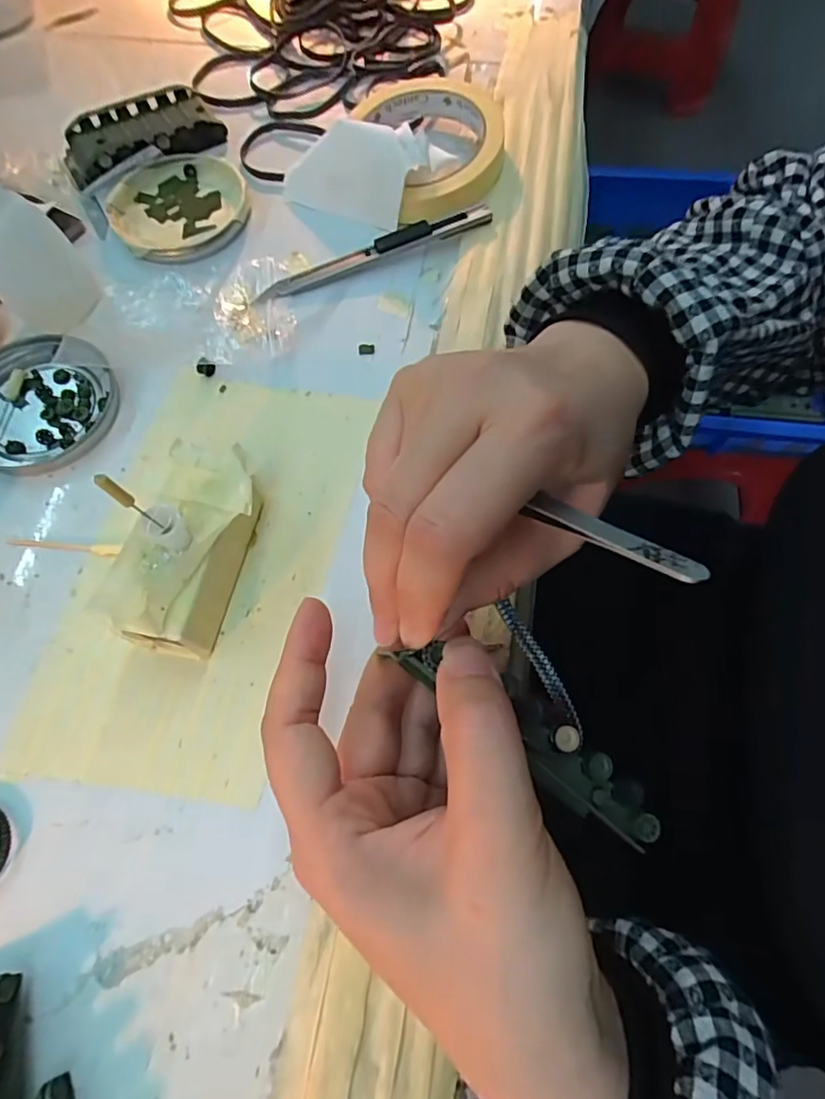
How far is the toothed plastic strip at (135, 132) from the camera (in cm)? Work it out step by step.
Edge pixels: (64, 160), (211, 111)
Actual size across the line of sight ~ 9.8 cm
Size in pixels = sqrt((211 - 64)**2 + (160 - 111)**2) = 155 px
Focal length ~ 550 px
Depth = focal length * actual size / size in pixels = 550 * 9.8 / 155 = 34.8 cm
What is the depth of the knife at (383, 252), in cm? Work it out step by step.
Edge pixels: (251, 303), (491, 210)
Actual size across the line of sight ~ 14.4 cm
Size in pixels = sqrt((491 - 251)**2 + (303 - 210)**2) = 257 px
Depth = focal length * actual size / size in pixels = 550 * 14.4 / 257 = 30.8 cm
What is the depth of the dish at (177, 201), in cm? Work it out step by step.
Edge pixels: (104, 208), (250, 208)
Actual size across the line of sight ~ 8.7 cm
Size in pixels = 250 - 104 = 146 px
Depth = focal length * actual size / size in pixels = 550 * 8.7 / 146 = 32.8 cm
